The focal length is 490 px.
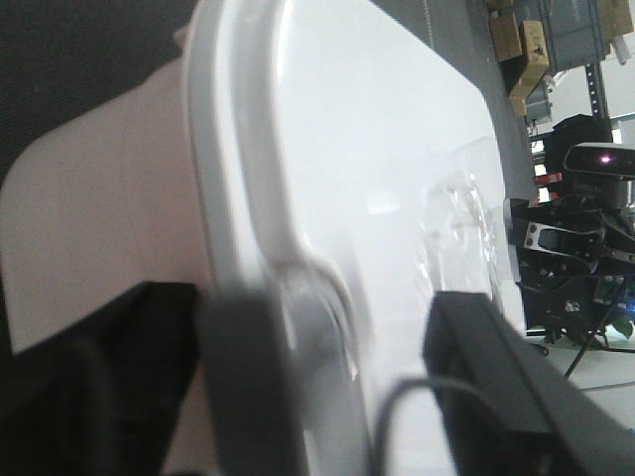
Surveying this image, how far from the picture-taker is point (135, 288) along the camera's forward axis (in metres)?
0.105

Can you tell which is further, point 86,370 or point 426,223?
point 426,223

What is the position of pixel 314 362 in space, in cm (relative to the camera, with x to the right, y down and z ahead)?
(0.2, 3.2, 10.8)

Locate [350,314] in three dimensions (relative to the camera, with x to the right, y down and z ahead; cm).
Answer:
(1.1, 2.5, 12.3)

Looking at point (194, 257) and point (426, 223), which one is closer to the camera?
point (194, 257)

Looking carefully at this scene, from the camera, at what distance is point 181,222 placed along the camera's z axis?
11.3 centimetres

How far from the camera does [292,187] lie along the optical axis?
10.5 centimetres

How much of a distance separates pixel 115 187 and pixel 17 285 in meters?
0.052

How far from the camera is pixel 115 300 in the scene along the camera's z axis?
0.320 ft

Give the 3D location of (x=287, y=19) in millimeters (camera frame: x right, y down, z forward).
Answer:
(-4, -45, 113)

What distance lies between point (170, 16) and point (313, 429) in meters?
0.309

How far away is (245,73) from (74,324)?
60 mm

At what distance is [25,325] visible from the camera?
0.491ft

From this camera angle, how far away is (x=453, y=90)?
0.801 ft

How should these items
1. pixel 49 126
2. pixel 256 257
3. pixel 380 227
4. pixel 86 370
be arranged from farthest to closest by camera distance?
pixel 49 126, pixel 380 227, pixel 256 257, pixel 86 370

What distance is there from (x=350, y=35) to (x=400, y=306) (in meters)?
0.083

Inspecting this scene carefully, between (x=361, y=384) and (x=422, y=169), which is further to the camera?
(x=422, y=169)

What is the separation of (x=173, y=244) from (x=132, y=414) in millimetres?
43

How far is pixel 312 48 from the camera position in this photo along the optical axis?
0.122 meters

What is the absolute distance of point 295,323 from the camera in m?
0.107

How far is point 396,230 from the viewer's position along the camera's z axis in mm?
153

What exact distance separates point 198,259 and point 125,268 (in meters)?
0.028

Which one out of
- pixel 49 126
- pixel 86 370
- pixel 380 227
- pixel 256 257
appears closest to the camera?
pixel 86 370
